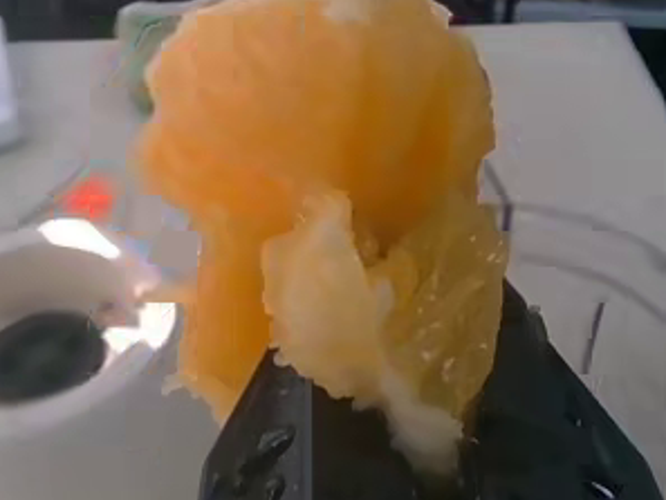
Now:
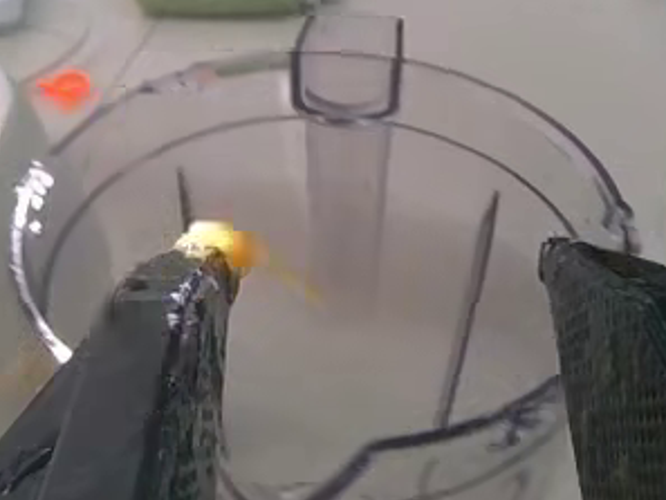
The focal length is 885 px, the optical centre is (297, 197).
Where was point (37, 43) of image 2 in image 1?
[45, 157]
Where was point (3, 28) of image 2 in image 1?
[8, 145]
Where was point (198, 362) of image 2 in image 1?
on the gripper
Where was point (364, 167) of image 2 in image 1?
hidden
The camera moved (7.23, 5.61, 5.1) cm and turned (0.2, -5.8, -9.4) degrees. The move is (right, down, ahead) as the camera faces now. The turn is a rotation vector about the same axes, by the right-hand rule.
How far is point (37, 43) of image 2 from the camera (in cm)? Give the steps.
Match in image 1: (45, 157)
Lens distortion: small
Without the rotation = (45, 157) rotated by (-0.2, 5.8, 9.4) degrees = (148, 128)
Disparity in x = 148 − 37 = 111 px
Pixels from centre = 148 − 297 = -149 px
Depth = (focal length × move right − pixels from centre × move ahead) ÷ disparity = (885 × 7.23 − (-149) × 5.1) ÷ 111 = (6398.55 − (-759.9)) ÷ 111 = 7158.45 ÷ 111 = 64.5 cm
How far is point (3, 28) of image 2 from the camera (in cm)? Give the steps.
Match in image 1: (8, 145)
Lens distortion: small
Without the rotation = (8, 145) rotated by (-0.2, 5.8, 9.4) degrees = (116, 111)
Disparity in x = 116 − 3 = 113 px
Pixels from centre = 116 − 297 = -181 px
Depth = (focal length × move right − pixels from centre × move ahead) ÷ disparity = (885 × 7.23 − (-181) × 5.1) ÷ 113 = (6398.55 − (-923.1)) ÷ 113 = 7321.65 ÷ 113 = 64.8 cm
